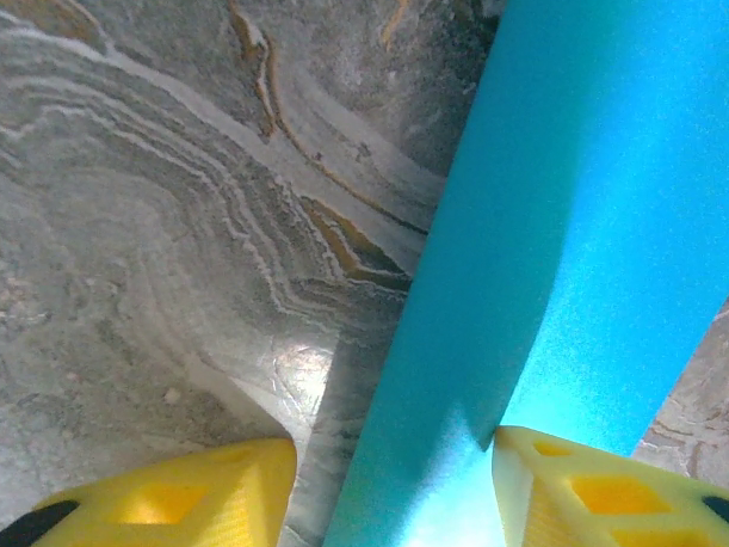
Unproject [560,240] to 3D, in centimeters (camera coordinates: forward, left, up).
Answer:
(7.7, -3.2, 0.5)

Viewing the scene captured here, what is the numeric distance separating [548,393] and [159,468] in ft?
0.246

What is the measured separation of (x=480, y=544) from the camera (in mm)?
114

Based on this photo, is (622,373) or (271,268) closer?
(271,268)

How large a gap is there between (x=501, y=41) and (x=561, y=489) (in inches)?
2.52

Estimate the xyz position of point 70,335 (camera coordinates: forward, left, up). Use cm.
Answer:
(6.9, 4.3, -0.9)

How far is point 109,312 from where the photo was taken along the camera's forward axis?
0.226ft

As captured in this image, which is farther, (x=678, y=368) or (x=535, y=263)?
(x=678, y=368)

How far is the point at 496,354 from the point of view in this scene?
8.4cm

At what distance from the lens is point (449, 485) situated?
0.095 m

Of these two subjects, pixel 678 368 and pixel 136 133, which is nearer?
pixel 136 133

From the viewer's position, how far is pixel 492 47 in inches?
2.66

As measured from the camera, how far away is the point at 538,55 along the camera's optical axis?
2.58 inches

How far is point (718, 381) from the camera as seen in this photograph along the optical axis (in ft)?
0.427

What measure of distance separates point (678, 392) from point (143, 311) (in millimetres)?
135

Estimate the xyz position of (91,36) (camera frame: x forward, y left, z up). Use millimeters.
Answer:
(55, 32, 27)

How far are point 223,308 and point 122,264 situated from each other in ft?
0.052

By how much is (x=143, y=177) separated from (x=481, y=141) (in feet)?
0.158

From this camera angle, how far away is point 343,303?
0.264 feet

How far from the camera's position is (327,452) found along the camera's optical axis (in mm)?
94

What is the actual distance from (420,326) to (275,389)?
0.093 ft
